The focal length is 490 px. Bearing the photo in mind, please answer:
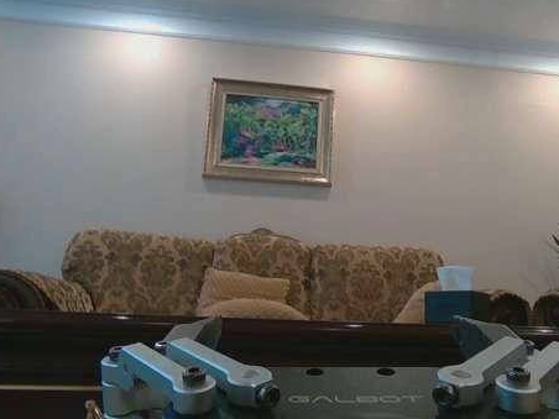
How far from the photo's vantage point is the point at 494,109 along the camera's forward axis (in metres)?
3.248

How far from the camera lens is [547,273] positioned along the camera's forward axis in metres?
3.002

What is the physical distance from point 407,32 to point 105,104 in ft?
6.711

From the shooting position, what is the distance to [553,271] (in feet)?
9.878

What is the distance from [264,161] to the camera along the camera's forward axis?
303.2 cm

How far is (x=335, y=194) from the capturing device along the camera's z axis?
302.3 centimetres

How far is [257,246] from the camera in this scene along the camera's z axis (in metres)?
2.650

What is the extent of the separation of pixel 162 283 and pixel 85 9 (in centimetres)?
190.3

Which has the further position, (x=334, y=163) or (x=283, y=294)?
(x=334, y=163)

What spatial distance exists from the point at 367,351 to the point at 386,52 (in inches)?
114.82

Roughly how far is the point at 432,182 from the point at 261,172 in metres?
1.103

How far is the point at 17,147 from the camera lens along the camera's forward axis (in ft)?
9.659

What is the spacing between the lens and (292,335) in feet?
2.345

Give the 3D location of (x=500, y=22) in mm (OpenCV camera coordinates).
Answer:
(1498, -1270, 3182)

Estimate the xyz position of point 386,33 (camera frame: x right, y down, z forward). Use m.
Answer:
(0.738, -1.210, 3.295)

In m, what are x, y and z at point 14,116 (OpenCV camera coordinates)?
(-1.573, -0.552, 2.989)

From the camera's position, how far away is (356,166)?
10.090 feet

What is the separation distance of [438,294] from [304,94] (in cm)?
221.9

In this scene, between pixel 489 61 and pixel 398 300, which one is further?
pixel 489 61

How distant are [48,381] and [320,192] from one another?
7.939 feet

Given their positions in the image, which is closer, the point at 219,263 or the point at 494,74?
the point at 219,263
